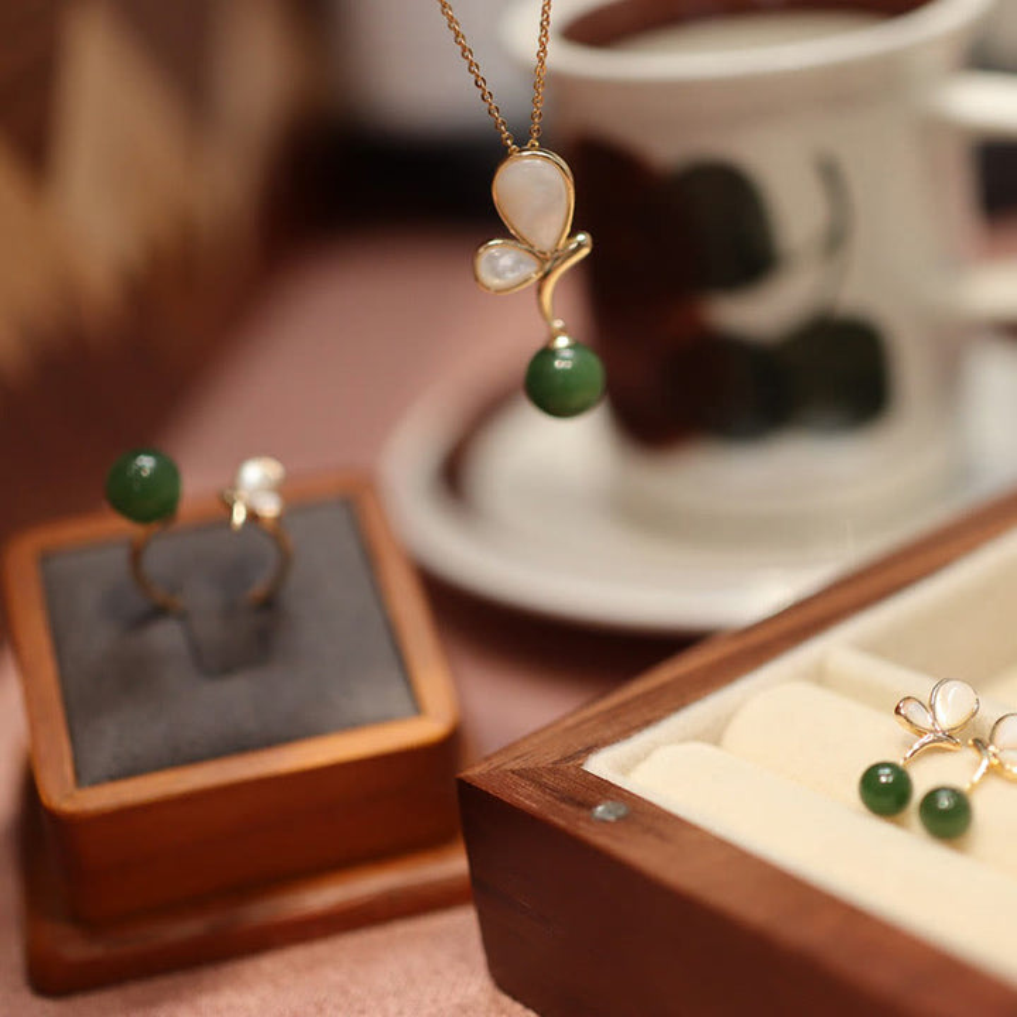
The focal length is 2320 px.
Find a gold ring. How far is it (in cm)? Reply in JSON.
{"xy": [161, 500], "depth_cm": 28.0}
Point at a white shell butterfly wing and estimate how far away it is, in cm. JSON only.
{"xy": [527, 219], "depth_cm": 25.5}
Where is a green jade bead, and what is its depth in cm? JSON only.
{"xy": [144, 486], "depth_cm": 27.9}
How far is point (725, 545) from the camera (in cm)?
33.2
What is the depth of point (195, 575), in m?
0.295
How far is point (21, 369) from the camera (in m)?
0.352
